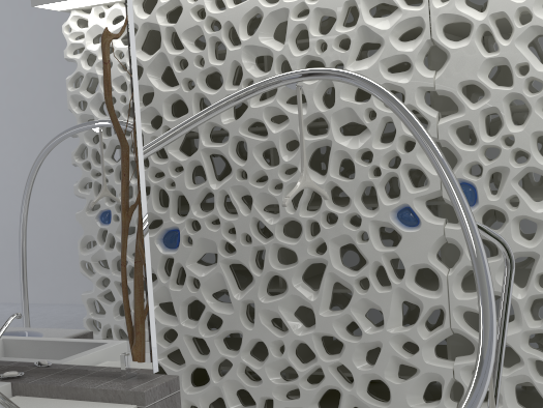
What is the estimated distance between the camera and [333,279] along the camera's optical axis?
5109 mm

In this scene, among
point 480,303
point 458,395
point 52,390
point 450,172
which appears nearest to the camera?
point 52,390

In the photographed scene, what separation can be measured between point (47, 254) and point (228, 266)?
240 cm

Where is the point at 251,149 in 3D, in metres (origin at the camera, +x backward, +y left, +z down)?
(-5.24, 0.11, -0.31)

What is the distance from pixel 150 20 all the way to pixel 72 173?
105 inches

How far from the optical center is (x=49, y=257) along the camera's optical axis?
308cm

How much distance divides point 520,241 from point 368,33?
4.42ft

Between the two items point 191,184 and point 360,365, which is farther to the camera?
point 191,184

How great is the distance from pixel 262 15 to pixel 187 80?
2.01 ft

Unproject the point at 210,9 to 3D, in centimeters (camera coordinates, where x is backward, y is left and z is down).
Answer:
(-530, 36, -113)

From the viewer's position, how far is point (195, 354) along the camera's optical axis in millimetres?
5550

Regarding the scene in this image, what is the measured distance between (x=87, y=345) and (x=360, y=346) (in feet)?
7.59

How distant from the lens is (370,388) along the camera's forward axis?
6089mm

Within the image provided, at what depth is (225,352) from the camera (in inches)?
214

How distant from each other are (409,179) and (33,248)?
2.36 meters

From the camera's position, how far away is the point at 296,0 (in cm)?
504

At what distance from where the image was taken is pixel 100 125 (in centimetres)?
294

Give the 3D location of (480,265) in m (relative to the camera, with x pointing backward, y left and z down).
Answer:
(-3.33, -0.76, 0.22)

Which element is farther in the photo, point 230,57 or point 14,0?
point 230,57

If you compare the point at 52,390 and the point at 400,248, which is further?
the point at 400,248

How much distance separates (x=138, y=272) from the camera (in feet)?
9.57

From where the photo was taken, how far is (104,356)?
9.85 ft

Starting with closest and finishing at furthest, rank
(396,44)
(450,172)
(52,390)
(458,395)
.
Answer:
1. (52,390)
2. (450,172)
3. (396,44)
4. (458,395)
